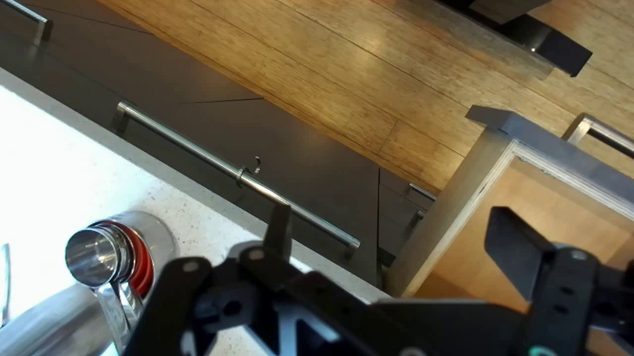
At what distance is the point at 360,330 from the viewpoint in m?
0.076

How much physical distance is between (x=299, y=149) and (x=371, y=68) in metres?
0.529

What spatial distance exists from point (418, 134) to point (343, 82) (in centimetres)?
30.6

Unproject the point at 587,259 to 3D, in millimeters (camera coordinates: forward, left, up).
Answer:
(113, -83, -25)

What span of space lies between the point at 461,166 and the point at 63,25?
0.828 metres

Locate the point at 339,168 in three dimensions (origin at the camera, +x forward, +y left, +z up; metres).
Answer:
(0.844, -0.044, 0.025)

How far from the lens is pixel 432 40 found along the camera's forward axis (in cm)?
113.2

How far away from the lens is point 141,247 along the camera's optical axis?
34.0 cm

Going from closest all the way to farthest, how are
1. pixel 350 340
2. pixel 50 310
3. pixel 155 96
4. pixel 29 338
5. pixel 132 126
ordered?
1. pixel 350 340
2. pixel 29 338
3. pixel 50 310
4. pixel 132 126
5. pixel 155 96

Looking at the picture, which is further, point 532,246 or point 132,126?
point 132,126

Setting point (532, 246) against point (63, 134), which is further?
point (63, 134)

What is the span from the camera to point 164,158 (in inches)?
16.60

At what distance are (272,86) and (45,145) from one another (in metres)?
0.950

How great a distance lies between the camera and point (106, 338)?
38.1 centimetres

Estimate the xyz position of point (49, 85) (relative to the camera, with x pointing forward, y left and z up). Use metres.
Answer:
(0.454, 0.337, 0.117)

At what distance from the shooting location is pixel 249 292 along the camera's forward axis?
111 millimetres

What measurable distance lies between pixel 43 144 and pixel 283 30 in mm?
984

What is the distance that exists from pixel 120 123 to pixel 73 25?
1.783 feet

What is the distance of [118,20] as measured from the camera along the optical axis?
46.14 inches

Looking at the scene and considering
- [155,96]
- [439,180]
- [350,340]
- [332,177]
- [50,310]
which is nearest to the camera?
[350,340]

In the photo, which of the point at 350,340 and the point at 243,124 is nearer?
the point at 350,340

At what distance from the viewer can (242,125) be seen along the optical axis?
73.3 cm

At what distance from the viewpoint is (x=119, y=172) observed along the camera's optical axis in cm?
37.4
